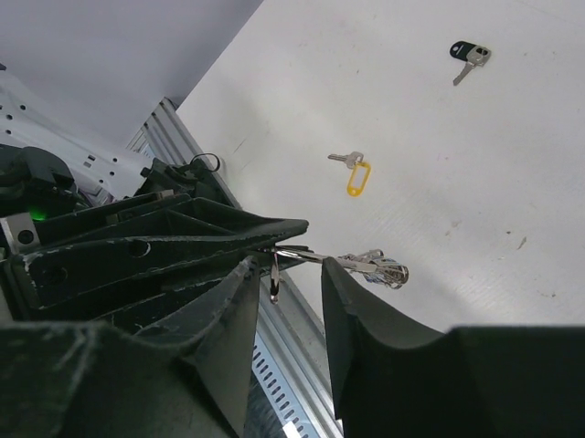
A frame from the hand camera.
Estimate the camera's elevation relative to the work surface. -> 0.429 meters
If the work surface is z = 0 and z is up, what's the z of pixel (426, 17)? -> 0.000 meters
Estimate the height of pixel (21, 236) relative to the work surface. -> 0.363 meters
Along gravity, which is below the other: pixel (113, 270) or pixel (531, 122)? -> pixel (531, 122)
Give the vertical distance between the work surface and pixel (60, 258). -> 0.357 meters
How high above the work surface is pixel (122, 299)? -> 0.330 meters
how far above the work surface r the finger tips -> 0.302 meters
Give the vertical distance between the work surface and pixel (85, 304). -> 0.343 meters
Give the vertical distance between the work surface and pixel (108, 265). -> 0.340 meters
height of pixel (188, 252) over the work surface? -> 0.315 meters
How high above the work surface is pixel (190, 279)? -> 0.309 meters
